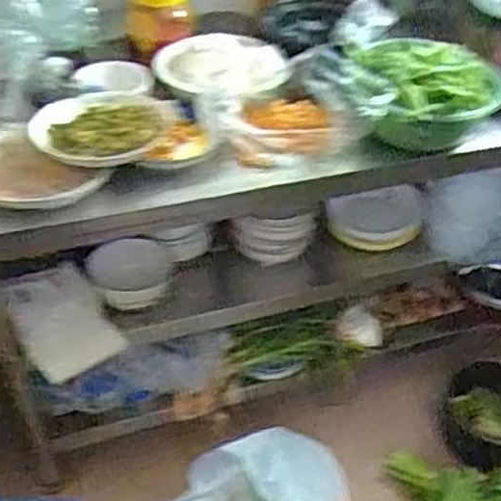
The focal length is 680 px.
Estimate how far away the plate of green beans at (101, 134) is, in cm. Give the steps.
Endpoints: (26, 125), (169, 124)
True span ≈ 21.0 cm
Span in the image = √((169 - 26)² + (125 - 124)²) = 143 px
Depth = focal length · true span / span in the image = 680 · 21.0 / 143 = 99.9 cm
